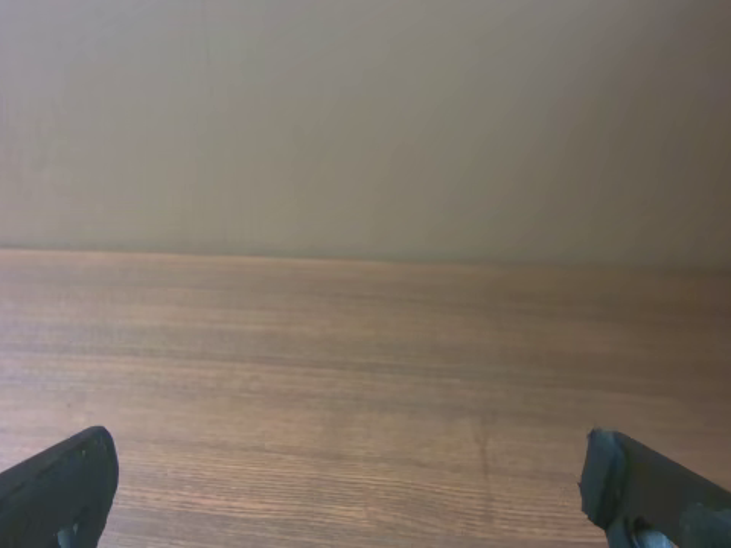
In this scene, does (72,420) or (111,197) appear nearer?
(72,420)

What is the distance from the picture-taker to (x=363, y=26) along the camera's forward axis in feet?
1.718

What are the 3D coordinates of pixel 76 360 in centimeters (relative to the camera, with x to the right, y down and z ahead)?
(-25.8, 7.7, 43.6)

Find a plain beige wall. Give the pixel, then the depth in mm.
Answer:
(363, 124), 568 mm

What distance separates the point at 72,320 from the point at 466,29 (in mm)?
507

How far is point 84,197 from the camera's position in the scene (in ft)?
2.077

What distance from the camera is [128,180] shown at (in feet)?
2.028

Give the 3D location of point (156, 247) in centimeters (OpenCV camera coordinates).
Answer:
(-28.1, -3.6, 65.7)

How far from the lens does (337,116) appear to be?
0.566 meters

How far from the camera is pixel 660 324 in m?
0.498

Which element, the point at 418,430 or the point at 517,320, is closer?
the point at 418,430

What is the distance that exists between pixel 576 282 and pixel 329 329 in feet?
0.991

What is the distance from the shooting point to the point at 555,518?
29.5cm

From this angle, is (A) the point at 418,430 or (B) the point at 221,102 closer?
(A) the point at 418,430

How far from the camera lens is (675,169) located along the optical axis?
0.566m

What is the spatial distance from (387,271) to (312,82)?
234 mm

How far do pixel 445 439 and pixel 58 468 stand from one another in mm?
311

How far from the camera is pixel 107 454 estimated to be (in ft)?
0.296
